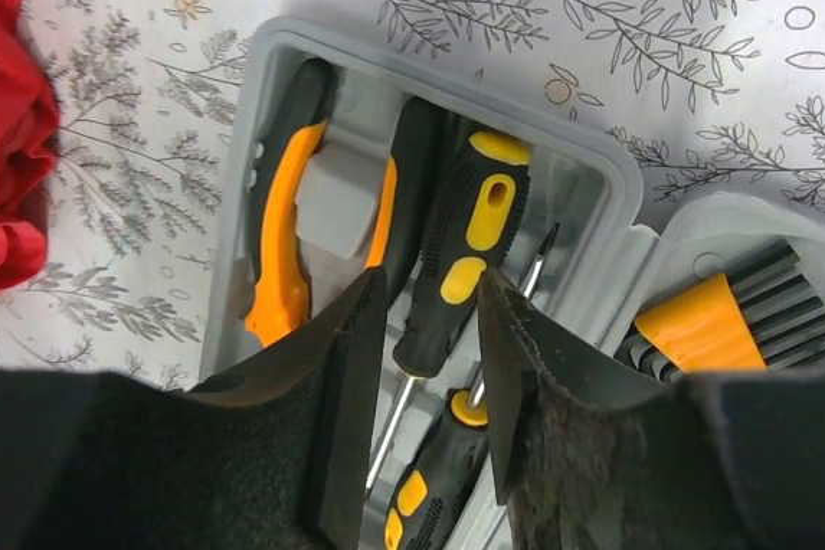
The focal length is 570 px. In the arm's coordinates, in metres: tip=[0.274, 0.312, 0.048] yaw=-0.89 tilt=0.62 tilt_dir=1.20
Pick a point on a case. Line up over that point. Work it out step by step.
Case: pixel (612, 265)
Where the gripper would land: (450, 257)
Error right in the picture ≈ 0.044 m
Error up in the picture ≈ 0.002 m
Picture right, in the arm's axes = (cos(yaw), sin(yaw)) = (cos(-0.89), sin(-0.89)) = (0.629, -0.777)
Picture up, in the arm's axes = (-sin(yaw), cos(yaw)) = (0.777, 0.629)
Move = error right × picture right + error up × picture up = 0.044 × (0.629, -0.777) + 0.002 × (0.777, 0.629) = (0.029, -0.033) m
New position = tip + move = (0.274, 0.312) + (0.029, -0.033) = (0.303, 0.279) m
Distance to move = √(0.029² + (-0.033)²) = 0.044 m
Lined up already (within 0.02 m)? 0.044 ≥ 0.02, so no
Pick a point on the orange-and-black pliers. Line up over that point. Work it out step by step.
Orange-and-black pliers: pixel (292, 138)
Where the gripper would land: (450, 257)
Error right in the picture ≈ -0.054 m
Error up in the picture ≈ 0.030 m
Picture right, in the arm's axes = (cos(yaw), sin(yaw)) = (cos(-0.89), sin(-0.89)) = (0.629, -0.777)
Picture up, in the arm's axes = (-sin(yaw), cos(yaw)) = (0.777, 0.629)
Move = error right × picture right + error up × picture up = -0.054 × (0.629, -0.777) + 0.030 × (0.777, 0.629) = (-0.011, 0.061) m
New position = tip + move = (0.274, 0.312) + (-0.011, 0.061) = (0.263, 0.373) m
Distance to move = √((-0.011)² + 0.061²) = 0.062 m
Lined up already (within 0.02 m)? 0.062 ≥ 0.02, so no
